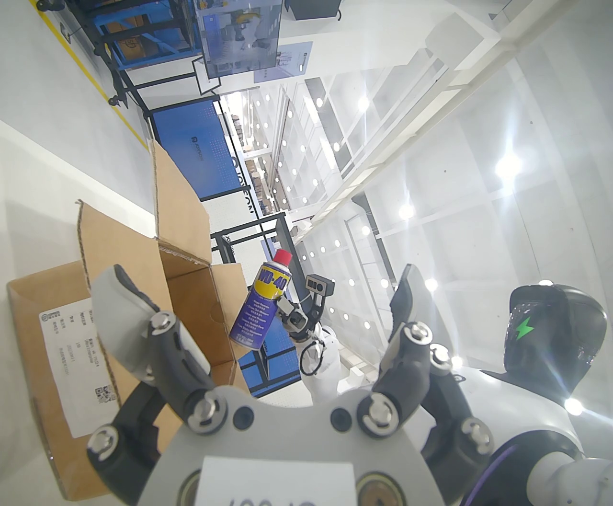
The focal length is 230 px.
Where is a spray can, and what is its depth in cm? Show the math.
Position in the image: (263, 300)
Opposite edges: (243, 345), (285, 250)
Size in pixels = √((285 − 243)² + (345 − 250)²) = 104 px
True size ≈ 20.0 cm
Distance from the camera = focal length × true size ÷ size in pixels = 230 × 20.0 ÷ 104 = 44.2 cm
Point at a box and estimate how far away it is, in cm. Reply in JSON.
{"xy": [58, 315], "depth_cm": 20.3}
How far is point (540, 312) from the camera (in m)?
0.47
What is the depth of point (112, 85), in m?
2.29
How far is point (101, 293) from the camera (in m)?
0.08
